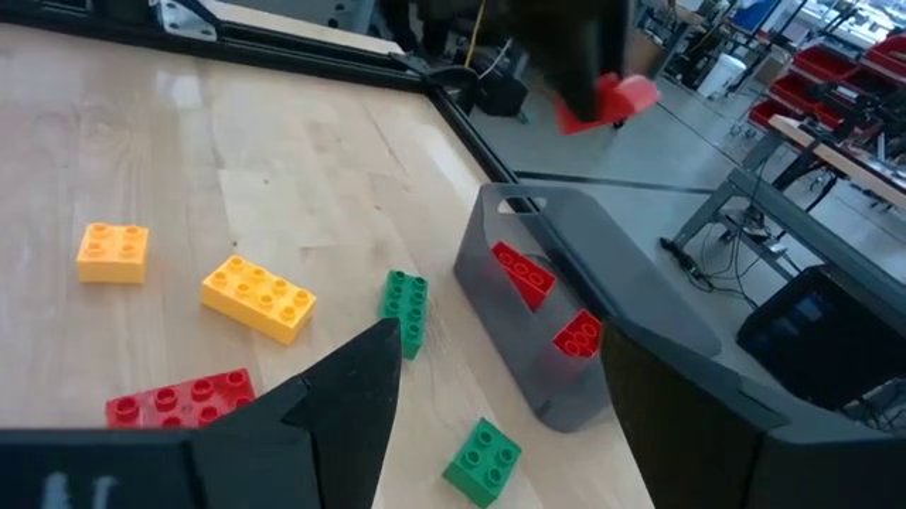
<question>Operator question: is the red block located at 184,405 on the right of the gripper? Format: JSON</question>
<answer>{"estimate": false}</answer>
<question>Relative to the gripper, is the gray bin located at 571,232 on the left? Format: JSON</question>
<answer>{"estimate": false}</answer>
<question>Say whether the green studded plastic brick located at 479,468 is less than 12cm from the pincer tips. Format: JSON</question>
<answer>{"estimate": false}</answer>
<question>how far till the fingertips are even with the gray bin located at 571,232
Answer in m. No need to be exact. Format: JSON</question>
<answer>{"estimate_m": 0.33}</answer>
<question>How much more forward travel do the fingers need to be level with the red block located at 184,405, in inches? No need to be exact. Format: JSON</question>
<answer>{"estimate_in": 4}</answer>
